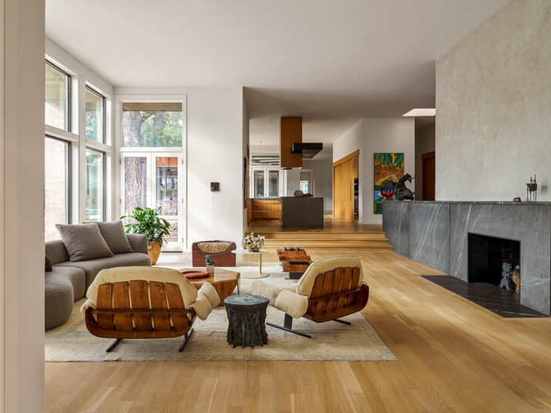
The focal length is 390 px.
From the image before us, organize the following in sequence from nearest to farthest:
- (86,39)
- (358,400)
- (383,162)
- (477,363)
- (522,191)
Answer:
(358,400) < (477,363) < (522,191) < (86,39) < (383,162)

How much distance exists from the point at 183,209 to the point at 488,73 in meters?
5.94

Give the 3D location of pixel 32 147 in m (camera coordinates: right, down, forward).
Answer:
(-1.02, -0.25, 1.60)

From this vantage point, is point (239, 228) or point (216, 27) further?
point (239, 228)

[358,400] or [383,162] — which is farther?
[383,162]

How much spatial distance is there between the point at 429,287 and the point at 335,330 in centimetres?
229

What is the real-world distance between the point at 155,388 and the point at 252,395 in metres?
0.61

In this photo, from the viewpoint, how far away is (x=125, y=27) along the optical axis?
5353 mm

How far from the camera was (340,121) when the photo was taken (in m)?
12.0

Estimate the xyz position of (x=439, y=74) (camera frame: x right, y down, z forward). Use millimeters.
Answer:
(2849, -2294, 6811)

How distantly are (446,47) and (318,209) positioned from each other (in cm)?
550

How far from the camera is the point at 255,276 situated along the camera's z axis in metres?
5.82

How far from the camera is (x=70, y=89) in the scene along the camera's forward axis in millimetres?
6457

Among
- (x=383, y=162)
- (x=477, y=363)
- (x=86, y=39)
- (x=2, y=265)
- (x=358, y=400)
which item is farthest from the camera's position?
(x=383, y=162)

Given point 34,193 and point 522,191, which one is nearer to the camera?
point 34,193

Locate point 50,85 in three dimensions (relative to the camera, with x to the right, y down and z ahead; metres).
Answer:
(-3.52, -1.89, 5.93)

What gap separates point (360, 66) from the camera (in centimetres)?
694

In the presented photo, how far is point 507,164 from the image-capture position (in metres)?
5.04

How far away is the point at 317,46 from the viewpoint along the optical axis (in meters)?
6.03

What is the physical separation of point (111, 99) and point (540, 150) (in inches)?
295

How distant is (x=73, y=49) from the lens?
6074 mm

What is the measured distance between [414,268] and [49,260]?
5404mm

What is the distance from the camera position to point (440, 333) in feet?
11.2
